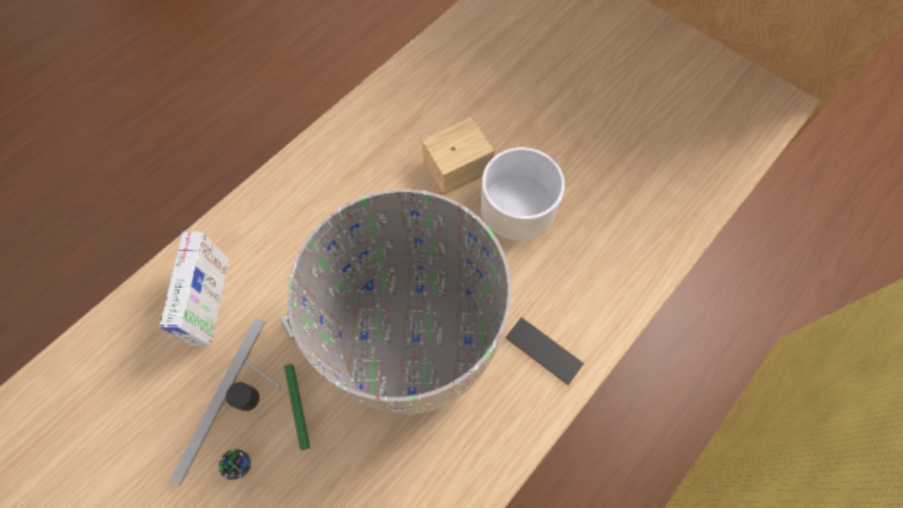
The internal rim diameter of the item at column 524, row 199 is 96 millimeters.
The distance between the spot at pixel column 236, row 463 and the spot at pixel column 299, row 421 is 84 millimeters.
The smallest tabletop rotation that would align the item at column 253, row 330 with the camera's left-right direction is 70 deg.
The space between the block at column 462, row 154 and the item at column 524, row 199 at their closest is 13 millimeters.
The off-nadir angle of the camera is 23 deg.
